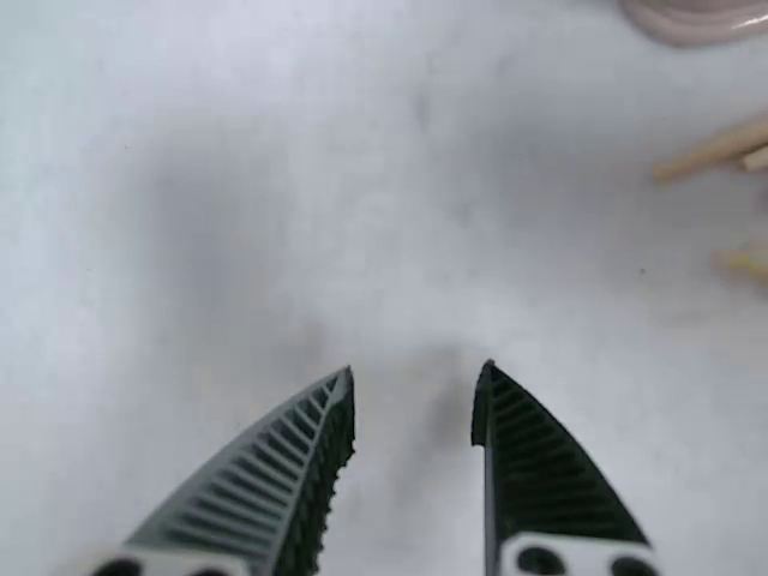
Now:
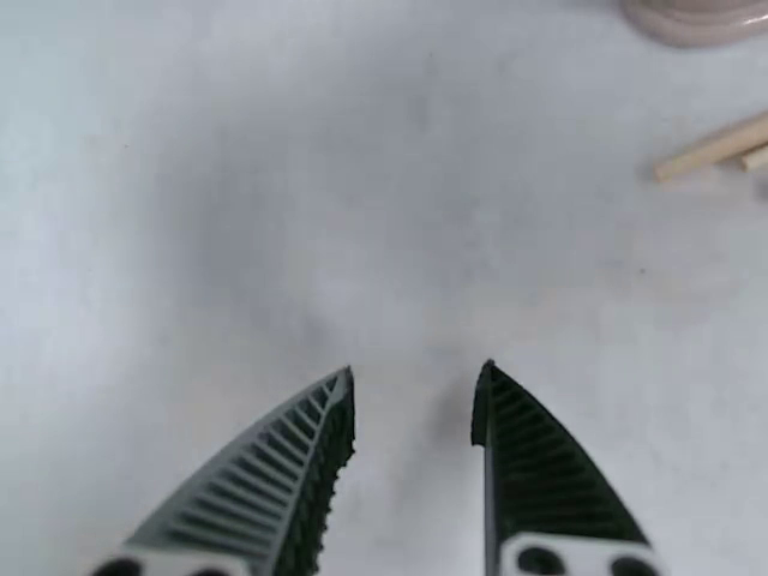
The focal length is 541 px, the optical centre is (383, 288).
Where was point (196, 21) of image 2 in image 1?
[194, 19]
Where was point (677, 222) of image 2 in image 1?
[676, 223]
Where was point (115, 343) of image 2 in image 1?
[115, 343]
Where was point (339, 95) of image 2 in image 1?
[338, 94]
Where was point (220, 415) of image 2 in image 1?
[220, 415]
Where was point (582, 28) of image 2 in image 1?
[582, 28]
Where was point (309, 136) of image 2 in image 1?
[308, 135]
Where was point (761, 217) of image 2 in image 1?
[760, 219]
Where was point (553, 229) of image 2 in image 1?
[553, 230]
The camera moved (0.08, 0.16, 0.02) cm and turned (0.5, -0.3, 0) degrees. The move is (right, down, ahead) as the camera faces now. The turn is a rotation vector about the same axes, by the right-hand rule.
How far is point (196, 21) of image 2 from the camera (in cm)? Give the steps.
Match in image 1: (194, 19)
Lens distortion: small
With the camera's turn undone = (194, 19) rotated by (-0.5, 0.3, 0) degrees = (198, 25)
Shift in y = 25 - 21 = 4 px, too small to triangulate
Estimated depth ≈ 21.2 cm
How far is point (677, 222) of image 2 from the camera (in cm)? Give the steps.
Match in image 1: (676, 223)
Lens distortion: small
With the camera's turn undone = (676, 223) rotated by (-0.5, 0.3, 0) degrees = (679, 228)
Shift in y = 228 - 222 = 6 px, too small to triangulate
Estimated depth ≈ 15.3 cm
